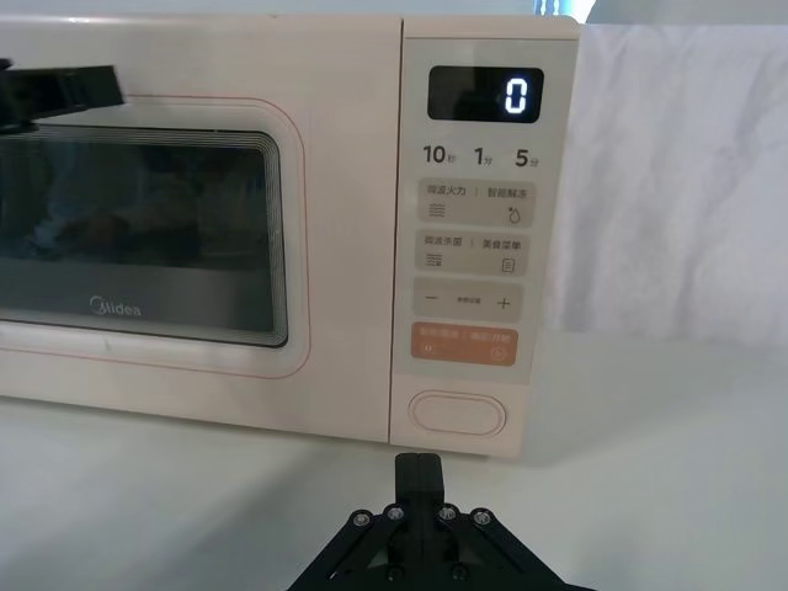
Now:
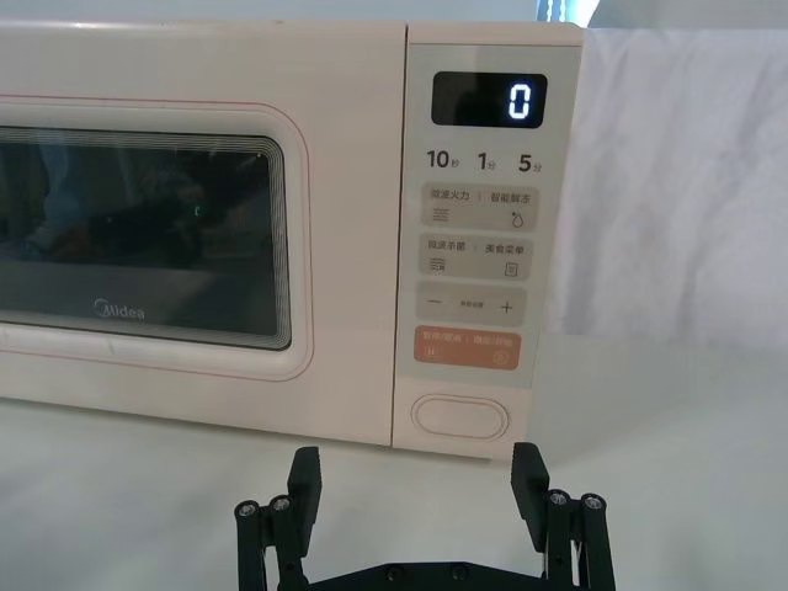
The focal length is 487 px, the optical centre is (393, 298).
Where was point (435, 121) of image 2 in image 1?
[431, 116]
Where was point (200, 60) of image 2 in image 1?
[194, 55]
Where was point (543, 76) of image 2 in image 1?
[540, 71]
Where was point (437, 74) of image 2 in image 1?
[434, 68]
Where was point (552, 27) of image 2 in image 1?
[546, 21]
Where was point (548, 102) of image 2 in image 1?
[544, 97]
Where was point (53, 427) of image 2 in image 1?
[49, 425]
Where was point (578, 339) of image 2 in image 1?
[576, 336]
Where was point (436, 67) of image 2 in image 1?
[432, 61]
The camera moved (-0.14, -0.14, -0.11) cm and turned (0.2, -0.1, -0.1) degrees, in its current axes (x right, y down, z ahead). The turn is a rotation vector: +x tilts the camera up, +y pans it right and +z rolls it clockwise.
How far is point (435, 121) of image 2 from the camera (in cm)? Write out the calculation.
Same point in image 1: (431, 116)
Lens distortion: small
With the camera's turn undone = (431, 116) rotated by (-0.2, 0.1, 0.1) degrees = (432, 118)
Parallax in x = 432 - 435 = -3 px, too small to triangulate
Depth by eye ~ 23.3 cm
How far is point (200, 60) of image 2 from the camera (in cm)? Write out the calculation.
Same point in image 1: (194, 55)
Lens distortion: small
With the camera's turn undone = (194, 55) rotated by (-0.2, 0.1, 0.1) degrees = (196, 57)
Parallax in x = 196 - 200 = -4 px, too small to triangulate
Depth by eye ~ 23.9 cm
